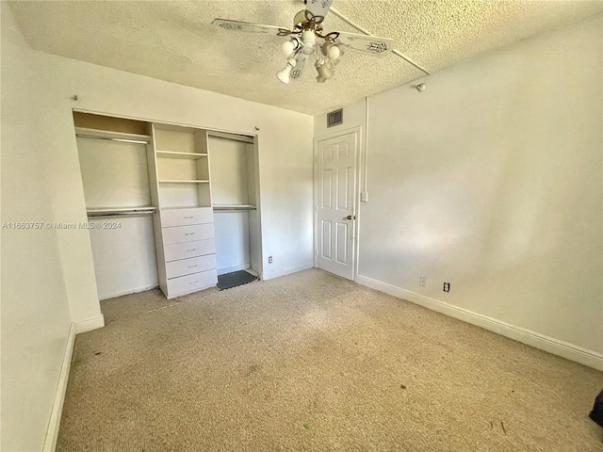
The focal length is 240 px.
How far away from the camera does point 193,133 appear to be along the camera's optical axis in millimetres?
3129

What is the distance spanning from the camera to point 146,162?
116 inches

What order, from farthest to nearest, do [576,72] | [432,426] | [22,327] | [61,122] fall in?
[61,122] > [576,72] > [432,426] > [22,327]

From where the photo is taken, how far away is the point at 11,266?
107 centimetres

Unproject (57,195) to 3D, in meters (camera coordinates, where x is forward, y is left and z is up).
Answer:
(2.04, 2.09, 0.26)

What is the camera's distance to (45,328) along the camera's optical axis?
1393 millimetres

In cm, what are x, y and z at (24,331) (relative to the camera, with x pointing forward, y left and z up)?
(111, 129, -50)

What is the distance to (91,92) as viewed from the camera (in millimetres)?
2125

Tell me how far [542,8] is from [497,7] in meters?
0.29

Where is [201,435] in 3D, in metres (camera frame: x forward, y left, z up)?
(1.26, 0.53, -1.12)

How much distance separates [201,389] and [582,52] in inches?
135

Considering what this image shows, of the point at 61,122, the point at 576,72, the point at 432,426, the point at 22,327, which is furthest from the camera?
the point at 61,122

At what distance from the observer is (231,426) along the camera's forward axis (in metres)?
1.31

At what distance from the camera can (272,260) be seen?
3.51 m

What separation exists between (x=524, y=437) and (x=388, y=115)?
2819 mm

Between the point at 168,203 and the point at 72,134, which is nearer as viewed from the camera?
the point at 72,134

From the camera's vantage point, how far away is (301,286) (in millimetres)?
3203

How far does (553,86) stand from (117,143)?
4107 millimetres

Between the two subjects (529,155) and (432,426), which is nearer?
(432,426)

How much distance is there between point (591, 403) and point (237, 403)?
83.8 inches

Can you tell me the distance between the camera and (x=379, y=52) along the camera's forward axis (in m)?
1.48

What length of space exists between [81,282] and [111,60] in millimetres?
1992

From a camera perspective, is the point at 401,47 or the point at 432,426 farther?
the point at 401,47
